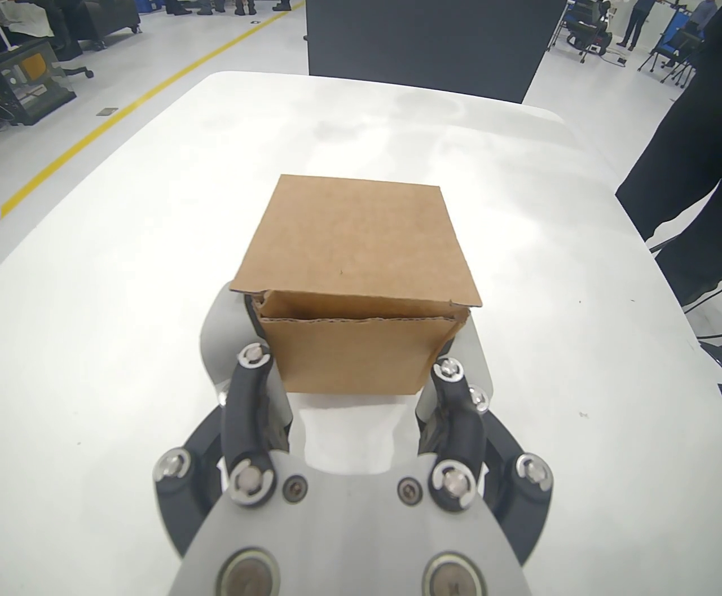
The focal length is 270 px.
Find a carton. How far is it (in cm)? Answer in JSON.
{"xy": [355, 248], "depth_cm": 9.8}
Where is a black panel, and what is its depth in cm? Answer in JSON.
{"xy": [417, 45], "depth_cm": 78.8}
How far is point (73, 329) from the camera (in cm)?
17.8
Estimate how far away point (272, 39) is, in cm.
283.2
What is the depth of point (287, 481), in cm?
6.0
